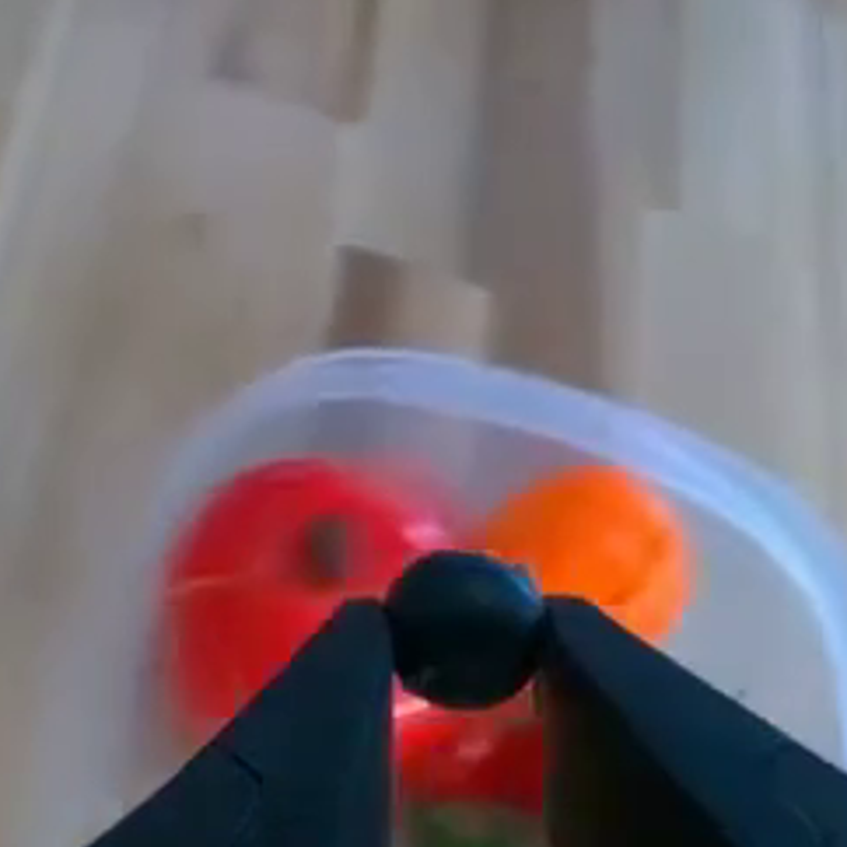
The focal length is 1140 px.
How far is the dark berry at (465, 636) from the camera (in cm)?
10.9
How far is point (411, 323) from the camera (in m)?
0.30
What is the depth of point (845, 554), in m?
0.32
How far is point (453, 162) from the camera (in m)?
0.32
